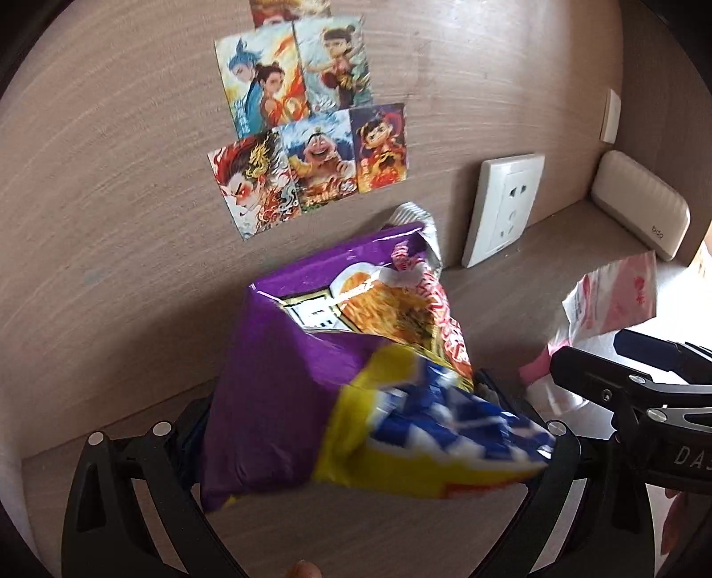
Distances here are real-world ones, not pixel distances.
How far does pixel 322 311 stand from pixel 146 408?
0.492 feet

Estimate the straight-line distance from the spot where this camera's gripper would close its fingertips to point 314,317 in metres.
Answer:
0.047

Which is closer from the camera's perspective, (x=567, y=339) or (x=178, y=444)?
(x=178, y=444)

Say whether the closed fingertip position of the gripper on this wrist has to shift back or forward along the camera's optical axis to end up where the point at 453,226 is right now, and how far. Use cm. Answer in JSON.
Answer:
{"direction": "forward", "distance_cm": 3.9}

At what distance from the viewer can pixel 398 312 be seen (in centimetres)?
10.5

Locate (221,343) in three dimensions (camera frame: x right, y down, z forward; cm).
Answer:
(-7.3, 2.5, 13.5)

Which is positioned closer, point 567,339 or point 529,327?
point 567,339

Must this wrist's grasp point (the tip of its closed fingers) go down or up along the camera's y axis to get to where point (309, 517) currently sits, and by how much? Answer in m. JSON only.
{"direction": "down", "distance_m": 0.068}

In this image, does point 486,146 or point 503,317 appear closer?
point 486,146

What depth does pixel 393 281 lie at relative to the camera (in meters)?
0.109

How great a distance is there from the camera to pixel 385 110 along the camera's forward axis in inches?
3.77

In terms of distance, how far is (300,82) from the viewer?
0.241 ft

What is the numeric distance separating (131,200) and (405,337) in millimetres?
114

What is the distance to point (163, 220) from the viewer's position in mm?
81

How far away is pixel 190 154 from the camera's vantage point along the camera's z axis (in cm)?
7.1

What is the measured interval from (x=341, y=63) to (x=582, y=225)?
32.2cm

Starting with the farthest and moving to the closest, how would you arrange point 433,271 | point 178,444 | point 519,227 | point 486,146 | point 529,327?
point 519,227 → point 529,327 → point 486,146 → point 433,271 → point 178,444

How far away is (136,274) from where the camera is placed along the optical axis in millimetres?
86

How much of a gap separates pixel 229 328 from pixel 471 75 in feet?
0.605

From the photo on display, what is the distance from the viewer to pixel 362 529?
0.301 ft

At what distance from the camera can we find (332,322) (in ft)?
0.319

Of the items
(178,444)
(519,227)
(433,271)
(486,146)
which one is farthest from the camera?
(519,227)

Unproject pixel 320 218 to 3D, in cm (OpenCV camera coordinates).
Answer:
(-1.6, -3.6, 11.9)

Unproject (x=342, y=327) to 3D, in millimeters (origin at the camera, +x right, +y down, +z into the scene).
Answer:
(-5, 10, 97)

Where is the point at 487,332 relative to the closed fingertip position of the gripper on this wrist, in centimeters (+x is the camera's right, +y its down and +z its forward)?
(8.4, -1.2, 2.9)

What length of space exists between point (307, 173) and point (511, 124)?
0.459ft
